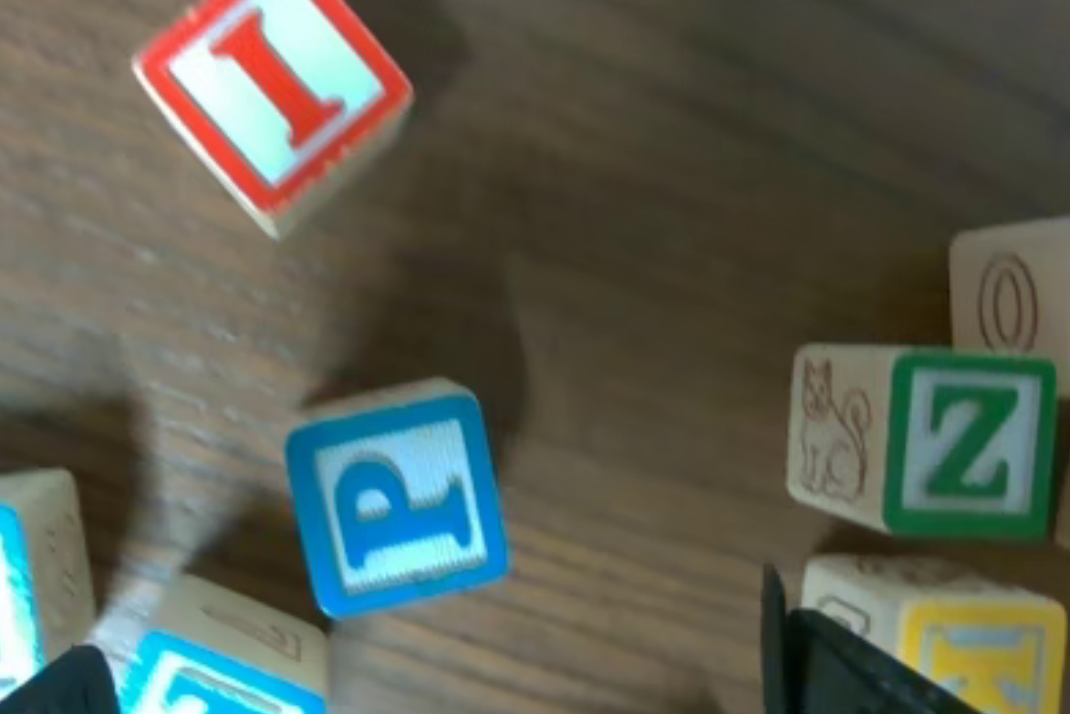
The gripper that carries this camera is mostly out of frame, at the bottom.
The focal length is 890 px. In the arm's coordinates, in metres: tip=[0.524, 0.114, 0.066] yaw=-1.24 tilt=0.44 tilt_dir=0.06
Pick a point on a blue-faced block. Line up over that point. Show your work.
Blue-faced block: at (387, 455)
Spot straight below the gripper: (391, 614)
Error right in the picture ≈ -0.001 m
Error up in the picture ≈ 0.024 m
Picture right, in the arm's axes = (cos(yaw), sin(yaw)) = (cos(-1.24), sin(-1.24)) = (0.325, -0.946)
Picture up, in the arm's axes = (-sin(yaw), cos(yaw)) = (0.946, 0.325)
Move = error right · picture right + error up · picture up = -0.001 · (0.325, -0.946) + 0.024 · (0.946, 0.325) = (0.022, 0.009) m
New position = tip + move = (0.524, 0.114) + (0.022, 0.009) = (0.546, 0.123) m
Distance to move = √(0.022² + 0.009²) = 0.024 m
Lined up to begin with (within 0.02 m)? 0.024 ≥ 0.02, so no
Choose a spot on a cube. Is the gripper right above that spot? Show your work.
Cube: at (920, 425)
Spot straight below the gripper: (391, 614)
Error right in the picture ≈ 0.085 m
Error up in the picture ≈ 0.028 m
Picture right, in the arm's axes = (cos(yaw), sin(yaw)) = (cos(-1.24), sin(-1.24)) = (0.325, -0.946)
Picture up, in the arm's axes = (-sin(yaw), cos(yaw)) = (0.946, 0.325)
Move = error right · picture right + error up · picture up = 0.085 · (0.325, -0.946) + 0.028 · (0.946, 0.325) = (0.054, -0.071) m
New position = tip + move = (0.524, 0.114) + (0.054, -0.071) = (0.578, 0.043) m
Distance to move = √(0.054² + (-0.071)²) = 0.089 m
Lined up (within 0.02 m)? 0.089 ≥ 0.02, so no
